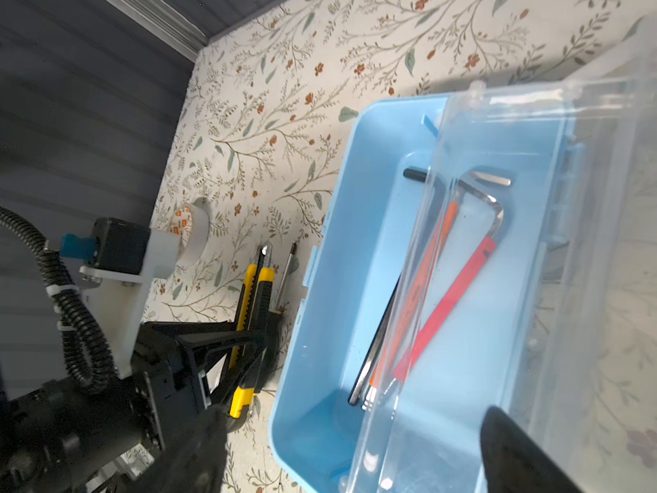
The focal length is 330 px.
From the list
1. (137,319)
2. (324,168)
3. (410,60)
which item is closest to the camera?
(137,319)

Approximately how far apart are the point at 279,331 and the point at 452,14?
0.358 metres

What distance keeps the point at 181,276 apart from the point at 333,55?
0.386 metres

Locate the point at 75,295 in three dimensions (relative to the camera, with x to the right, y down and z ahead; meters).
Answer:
(-0.147, 0.027, 0.206)

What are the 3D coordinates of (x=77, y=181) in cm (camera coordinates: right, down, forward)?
(-44.6, -11.1, 62.7)

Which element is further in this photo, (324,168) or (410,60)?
(324,168)

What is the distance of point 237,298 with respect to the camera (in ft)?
1.443

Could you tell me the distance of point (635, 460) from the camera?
6.76 inches

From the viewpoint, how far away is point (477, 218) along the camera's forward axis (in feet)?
0.823

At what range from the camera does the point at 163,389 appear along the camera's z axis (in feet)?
0.699

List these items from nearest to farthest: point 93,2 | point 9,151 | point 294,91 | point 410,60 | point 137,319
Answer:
point 137,319
point 410,60
point 294,91
point 9,151
point 93,2

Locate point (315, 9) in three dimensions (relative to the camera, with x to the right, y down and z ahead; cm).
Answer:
(-1.7, -32.0, 46.9)

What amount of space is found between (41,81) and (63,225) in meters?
0.228

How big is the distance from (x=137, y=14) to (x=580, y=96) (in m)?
0.802

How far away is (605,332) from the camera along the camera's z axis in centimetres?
19.0

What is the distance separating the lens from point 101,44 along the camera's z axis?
2.102ft

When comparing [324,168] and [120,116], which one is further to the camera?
[120,116]

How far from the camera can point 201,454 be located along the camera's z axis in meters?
0.083

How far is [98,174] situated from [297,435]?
617mm

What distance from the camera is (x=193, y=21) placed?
70.7cm

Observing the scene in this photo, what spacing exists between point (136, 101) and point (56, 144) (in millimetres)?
159

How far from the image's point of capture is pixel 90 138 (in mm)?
637
